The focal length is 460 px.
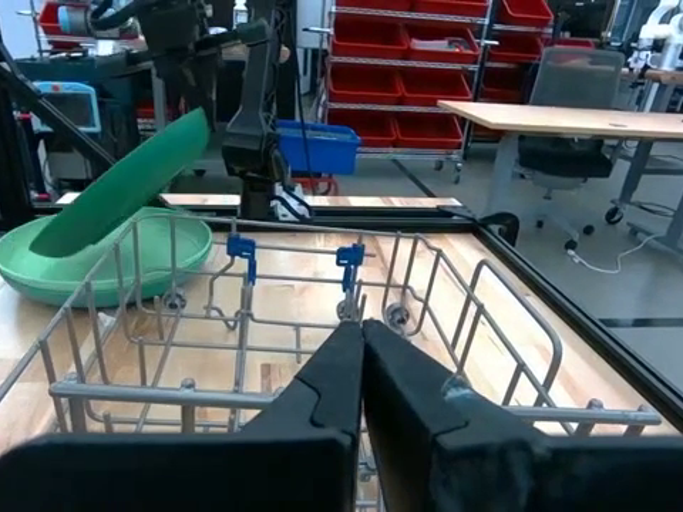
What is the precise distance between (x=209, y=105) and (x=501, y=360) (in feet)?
1.347

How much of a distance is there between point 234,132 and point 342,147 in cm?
202.8

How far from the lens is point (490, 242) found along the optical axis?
2.477 feet

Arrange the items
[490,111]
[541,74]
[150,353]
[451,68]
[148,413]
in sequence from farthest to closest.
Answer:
1. [451,68]
2. [541,74]
3. [490,111]
4. [150,353]
5. [148,413]

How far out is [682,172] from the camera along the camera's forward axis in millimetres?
3033

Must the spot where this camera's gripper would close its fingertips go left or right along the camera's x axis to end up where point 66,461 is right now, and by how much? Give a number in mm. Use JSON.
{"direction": "left", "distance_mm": 25}

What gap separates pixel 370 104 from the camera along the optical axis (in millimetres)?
3456

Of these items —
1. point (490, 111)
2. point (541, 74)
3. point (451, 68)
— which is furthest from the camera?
point (451, 68)

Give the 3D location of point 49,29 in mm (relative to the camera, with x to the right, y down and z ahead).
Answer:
(-2031, -1577, 3067)

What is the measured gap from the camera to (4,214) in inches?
25.70

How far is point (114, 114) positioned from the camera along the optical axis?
231.5cm

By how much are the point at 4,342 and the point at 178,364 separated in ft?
0.595

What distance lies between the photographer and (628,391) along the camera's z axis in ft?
1.489

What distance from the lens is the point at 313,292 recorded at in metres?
0.576

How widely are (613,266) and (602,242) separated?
0.333 m

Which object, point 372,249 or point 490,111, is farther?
point 490,111

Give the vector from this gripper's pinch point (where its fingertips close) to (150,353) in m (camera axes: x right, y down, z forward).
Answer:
(-0.193, 0.077, 0.332)

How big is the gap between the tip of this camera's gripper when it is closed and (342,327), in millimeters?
10

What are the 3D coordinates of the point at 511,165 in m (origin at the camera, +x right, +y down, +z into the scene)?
(0.894, -0.478, 2.480)

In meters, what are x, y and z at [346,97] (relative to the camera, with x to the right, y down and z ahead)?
(0.032, -1.173, 3.411)

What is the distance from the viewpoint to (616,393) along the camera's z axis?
0.451m

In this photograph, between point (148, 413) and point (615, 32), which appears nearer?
point (148, 413)

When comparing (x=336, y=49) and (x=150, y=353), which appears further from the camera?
(x=336, y=49)

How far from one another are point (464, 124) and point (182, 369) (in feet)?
12.023

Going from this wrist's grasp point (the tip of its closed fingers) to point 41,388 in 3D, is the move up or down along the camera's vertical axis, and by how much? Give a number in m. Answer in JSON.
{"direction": "down", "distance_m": 0.098}

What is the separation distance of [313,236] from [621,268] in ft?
8.015

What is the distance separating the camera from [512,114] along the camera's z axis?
7.729 feet
